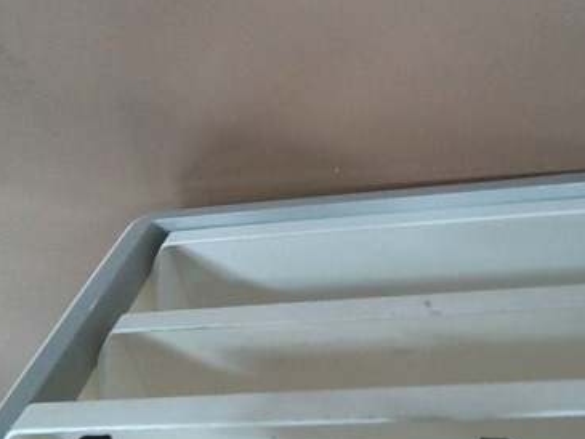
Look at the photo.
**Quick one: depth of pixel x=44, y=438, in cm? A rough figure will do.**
Looks like 19 cm.

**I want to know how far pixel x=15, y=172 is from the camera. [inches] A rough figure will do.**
Pixel x=15, y=172 sits about 14 in away.

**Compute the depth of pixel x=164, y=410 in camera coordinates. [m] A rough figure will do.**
Its depth is about 0.19 m.

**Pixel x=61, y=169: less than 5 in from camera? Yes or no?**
No

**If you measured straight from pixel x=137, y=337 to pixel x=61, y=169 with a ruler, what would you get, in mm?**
Approximately 127 mm.

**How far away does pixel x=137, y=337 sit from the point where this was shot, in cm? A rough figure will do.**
Close to 26 cm.

